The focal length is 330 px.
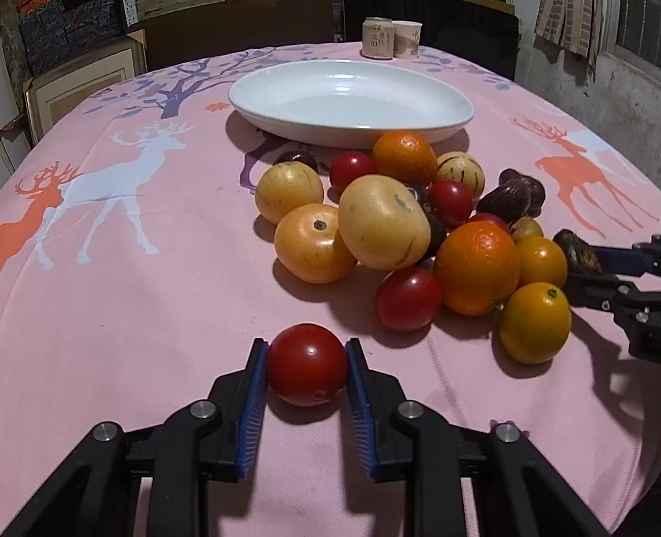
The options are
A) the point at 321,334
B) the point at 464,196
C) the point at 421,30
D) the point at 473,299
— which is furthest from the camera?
the point at 421,30

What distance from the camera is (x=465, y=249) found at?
0.136m

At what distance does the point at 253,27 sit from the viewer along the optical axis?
1072 millimetres

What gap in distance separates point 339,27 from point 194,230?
56.73 inches

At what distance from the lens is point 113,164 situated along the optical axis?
253mm

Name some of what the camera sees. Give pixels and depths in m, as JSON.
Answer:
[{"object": "red tomato", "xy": [308, 365], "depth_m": 0.104}, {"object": "empty white oval plate", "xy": [352, 101], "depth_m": 0.337}]

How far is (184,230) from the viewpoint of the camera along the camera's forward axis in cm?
19.3

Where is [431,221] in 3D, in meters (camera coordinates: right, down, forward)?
(0.053, -0.024, 0.162)

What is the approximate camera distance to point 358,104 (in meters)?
0.333

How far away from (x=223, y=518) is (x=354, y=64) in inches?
19.17

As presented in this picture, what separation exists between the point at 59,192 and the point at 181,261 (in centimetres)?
18.8

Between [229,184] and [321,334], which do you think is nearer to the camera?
[321,334]

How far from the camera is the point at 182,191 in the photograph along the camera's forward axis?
0.732ft

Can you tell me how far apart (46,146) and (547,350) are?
1.873 feet

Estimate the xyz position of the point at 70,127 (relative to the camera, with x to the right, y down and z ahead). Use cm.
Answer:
(-39.6, -22.1, 34.4)

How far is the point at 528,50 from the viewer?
124.2 centimetres

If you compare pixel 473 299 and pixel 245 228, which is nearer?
pixel 473 299

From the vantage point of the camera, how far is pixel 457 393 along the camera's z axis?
0.126 m
